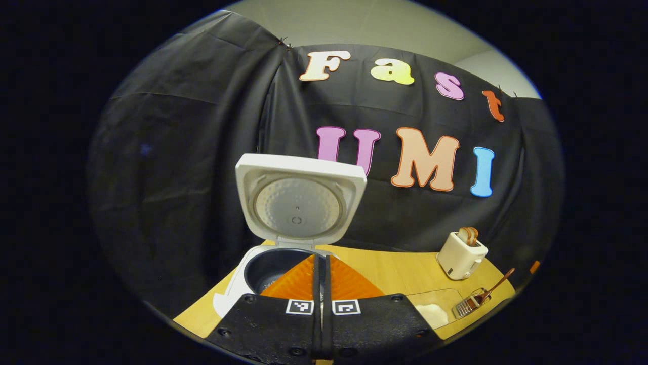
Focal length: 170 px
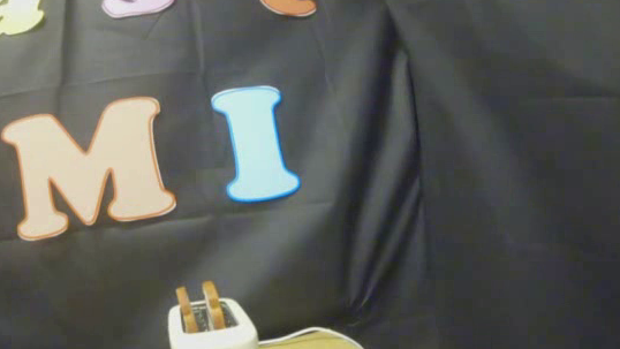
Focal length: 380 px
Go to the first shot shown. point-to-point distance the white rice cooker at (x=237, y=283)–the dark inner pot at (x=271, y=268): 4.0 inches
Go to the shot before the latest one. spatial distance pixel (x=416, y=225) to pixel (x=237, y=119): 39.8 inches
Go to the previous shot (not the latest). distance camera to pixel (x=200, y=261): 17.9 inches
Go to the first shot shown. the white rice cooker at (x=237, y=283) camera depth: 8.3 inches
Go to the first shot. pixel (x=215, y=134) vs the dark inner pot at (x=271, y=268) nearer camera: the dark inner pot at (x=271, y=268)
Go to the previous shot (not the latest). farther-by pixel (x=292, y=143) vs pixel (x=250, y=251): 17.6 inches
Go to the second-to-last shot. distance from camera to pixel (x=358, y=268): 20.9 inches
